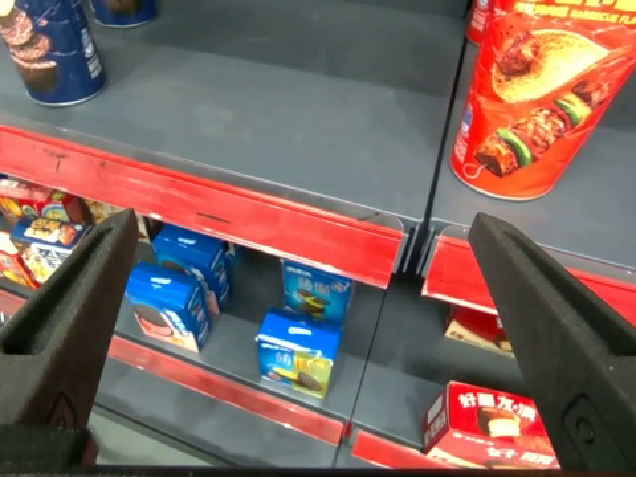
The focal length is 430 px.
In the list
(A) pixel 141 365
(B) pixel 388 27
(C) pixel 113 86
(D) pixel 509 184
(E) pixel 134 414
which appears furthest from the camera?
(E) pixel 134 414

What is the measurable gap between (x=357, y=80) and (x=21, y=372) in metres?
0.359

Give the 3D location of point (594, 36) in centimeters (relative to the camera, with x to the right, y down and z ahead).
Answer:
(12.5, -9.2, 21.0)

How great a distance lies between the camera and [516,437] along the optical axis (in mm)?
486

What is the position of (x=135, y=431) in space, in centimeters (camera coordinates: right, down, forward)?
(-38.4, 40.7, 88.2)

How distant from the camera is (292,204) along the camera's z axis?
28.7cm

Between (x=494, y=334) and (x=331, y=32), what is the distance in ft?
1.501

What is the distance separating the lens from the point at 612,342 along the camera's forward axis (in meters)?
0.086

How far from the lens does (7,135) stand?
0.324 meters

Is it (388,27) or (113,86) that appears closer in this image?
(113,86)

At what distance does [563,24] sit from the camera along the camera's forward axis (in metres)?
0.211

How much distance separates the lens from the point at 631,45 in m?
0.211

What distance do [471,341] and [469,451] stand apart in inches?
7.04

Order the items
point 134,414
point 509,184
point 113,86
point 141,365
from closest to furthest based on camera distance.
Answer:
1. point 509,184
2. point 113,86
3. point 141,365
4. point 134,414

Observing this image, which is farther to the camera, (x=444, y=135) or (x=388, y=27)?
(x=388, y=27)

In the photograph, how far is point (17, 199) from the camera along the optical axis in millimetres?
650

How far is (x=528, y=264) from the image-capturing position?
0.103 meters

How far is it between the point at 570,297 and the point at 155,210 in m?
0.285

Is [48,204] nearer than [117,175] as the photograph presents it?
No

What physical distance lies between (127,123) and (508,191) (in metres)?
0.280

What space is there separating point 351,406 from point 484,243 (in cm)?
52.8

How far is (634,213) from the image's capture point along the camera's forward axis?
0.286 m

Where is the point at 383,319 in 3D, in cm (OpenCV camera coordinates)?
(9.7, 12.4, 67.6)
